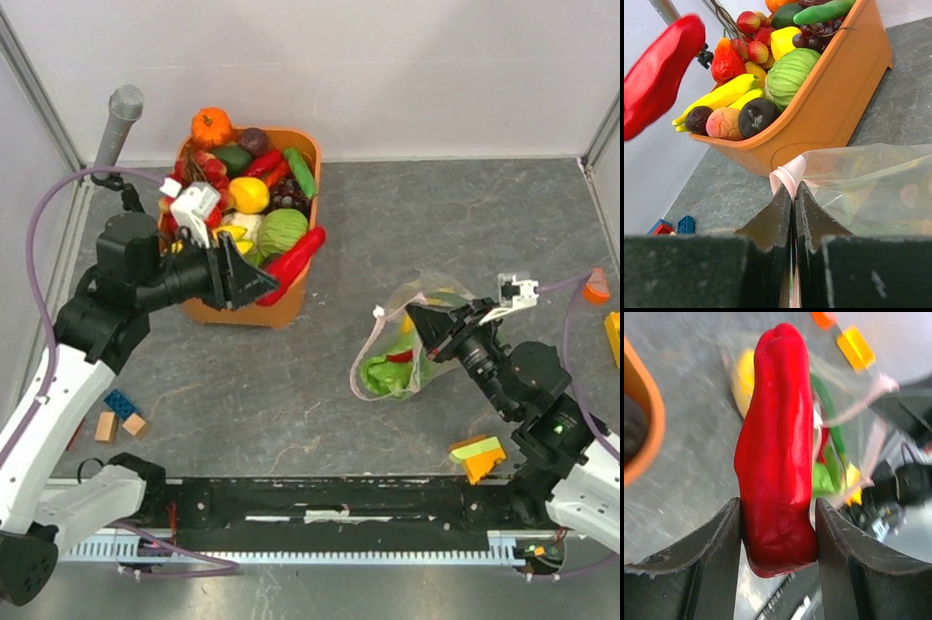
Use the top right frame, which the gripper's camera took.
The distance between the camera and the orange tub near <834, 109> comes out to 41 centimetres.
Looking through the camera, the point at <898, 111> is about 46 centimetres away.
The image puts the point at <815, 114> at a depth of 38 centimetres.
The distance between the lens and the point at <647, 89> is 24 centimetres.
